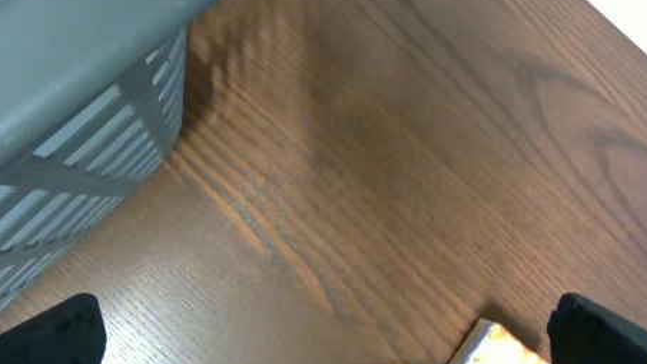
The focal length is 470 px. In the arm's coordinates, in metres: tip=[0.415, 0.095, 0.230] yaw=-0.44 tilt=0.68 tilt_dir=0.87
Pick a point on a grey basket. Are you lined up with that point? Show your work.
Grey basket: pixel (22, 98)
Going straight down, the gripper lands at: (250, 270)
Gap right in the picture ≈ -0.054 m
Gap up in the picture ≈ 0.039 m
Picture right, in the arm's axes = (cos(yaw), sin(yaw)) = (cos(-0.44), sin(-0.44)) = (0.905, -0.426)
Picture up, in the arm's axes = (-sin(yaw), cos(yaw)) = (0.426, 0.905)
Move = gap right · picture right + gap up · picture up = -0.054 · (0.905, -0.426) + 0.039 · (0.426, 0.905) = (-0.032, 0.058) m
New position = tip + move = (0.415, 0.095) + (-0.032, 0.058) = (0.383, 0.153) m
Length of the move = √((-0.032)² + 0.058²) = 0.066 m
Lined up (within 0.02 m)? 0.066 ≥ 0.02, so no
